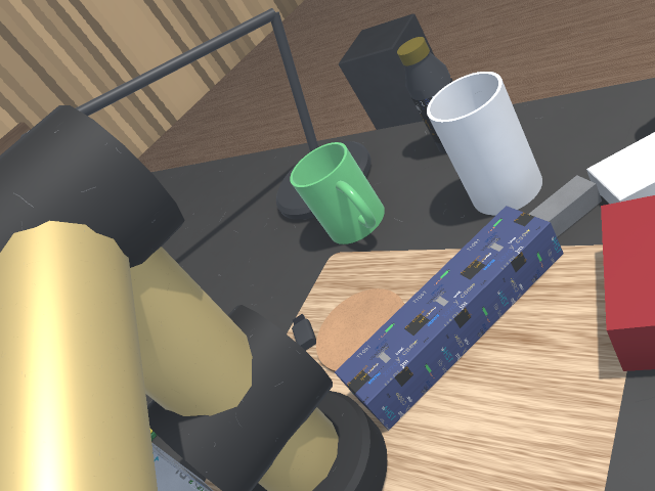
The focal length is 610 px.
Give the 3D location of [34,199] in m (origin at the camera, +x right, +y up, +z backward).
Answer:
(-0.127, 0.020, -0.266)

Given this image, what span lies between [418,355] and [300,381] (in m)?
0.11

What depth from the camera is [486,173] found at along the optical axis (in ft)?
1.74

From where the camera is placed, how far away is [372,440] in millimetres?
426

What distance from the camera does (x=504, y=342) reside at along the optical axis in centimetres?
46.1

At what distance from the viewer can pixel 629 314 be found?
0.37 m

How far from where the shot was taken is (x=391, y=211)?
653 millimetres

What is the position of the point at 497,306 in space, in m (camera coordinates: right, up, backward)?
(0.132, -0.047, -0.472)

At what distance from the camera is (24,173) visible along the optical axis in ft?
0.89

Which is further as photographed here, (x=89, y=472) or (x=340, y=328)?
(x=340, y=328)

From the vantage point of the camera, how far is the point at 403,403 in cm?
45.6

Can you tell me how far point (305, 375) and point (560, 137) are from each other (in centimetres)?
37.4

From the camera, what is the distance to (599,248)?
0.48 m

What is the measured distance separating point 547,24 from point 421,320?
2258 millimetres

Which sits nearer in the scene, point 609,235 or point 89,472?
point 89,472

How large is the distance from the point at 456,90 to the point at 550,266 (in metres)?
0.18

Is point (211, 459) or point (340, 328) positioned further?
point (340, 328)
